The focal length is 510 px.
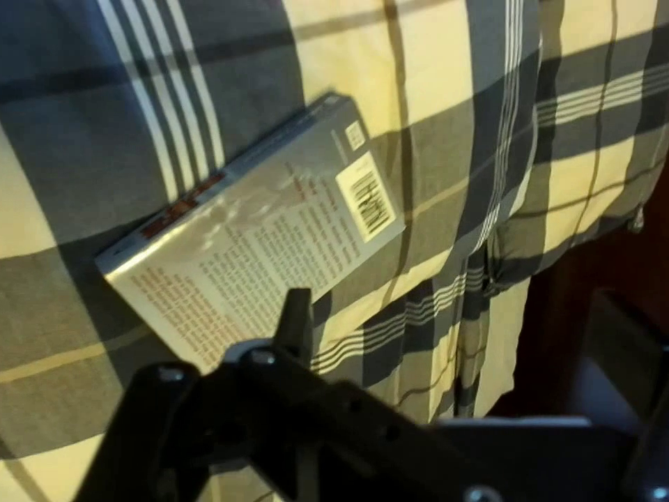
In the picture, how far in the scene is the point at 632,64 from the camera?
2.330 feet

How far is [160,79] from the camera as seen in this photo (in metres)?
0.261

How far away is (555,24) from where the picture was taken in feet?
2.102

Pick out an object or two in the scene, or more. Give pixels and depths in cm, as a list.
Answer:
- book (250,238): 32.2 cm

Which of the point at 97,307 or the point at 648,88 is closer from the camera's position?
the point at 97,307

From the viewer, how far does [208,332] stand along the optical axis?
13.22 inches

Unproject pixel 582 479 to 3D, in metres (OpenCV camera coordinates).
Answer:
(0.040, 0.037, 0.082)

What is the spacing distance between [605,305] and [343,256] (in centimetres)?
24.4

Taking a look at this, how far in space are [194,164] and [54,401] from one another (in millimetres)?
176

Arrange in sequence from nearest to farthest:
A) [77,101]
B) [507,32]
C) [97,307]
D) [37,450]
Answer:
1. [77,101]
2. [97,307]
3. [37,450]
4. [507,32]

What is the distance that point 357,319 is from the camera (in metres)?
0.471

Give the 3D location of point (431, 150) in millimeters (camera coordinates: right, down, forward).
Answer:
(75, -77, 391)

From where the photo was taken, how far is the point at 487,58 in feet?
1.305

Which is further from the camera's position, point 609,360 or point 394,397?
point 394,397

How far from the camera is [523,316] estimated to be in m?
1.163

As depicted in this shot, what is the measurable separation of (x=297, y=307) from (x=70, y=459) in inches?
11.88

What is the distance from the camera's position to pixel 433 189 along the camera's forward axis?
1.352ft

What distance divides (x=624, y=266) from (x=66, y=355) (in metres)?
1.099
